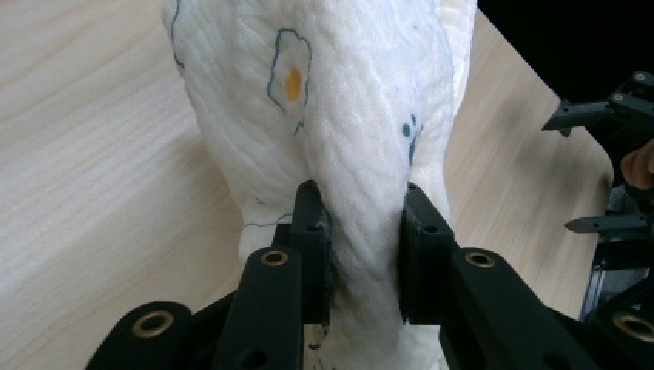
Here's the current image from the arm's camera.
Question: What distance separates the surface at (198, 182) from the cloth at (332, 116)?
(A) 12 cm
(B) 7 cm
Answer: A

Question: Relative to the camera, is the surface at (201, 168) farther off than the cloth at (332, 116)?
(A) No
(B) Yes
Answer: B

Question: Is the surface at (483, 178) farther from the camera than the surface at (22, 221), or is it the other way around?
(A) the surface at (483, 178)
(B) the surface at (22, 221)
Answer: A

Question: Which one is deeper in the image, the surface at (463, 292) or the surface at (76, 85)?
(A) the surface at (76, 85)
(B) the surface at (463, 292)
Answer: A

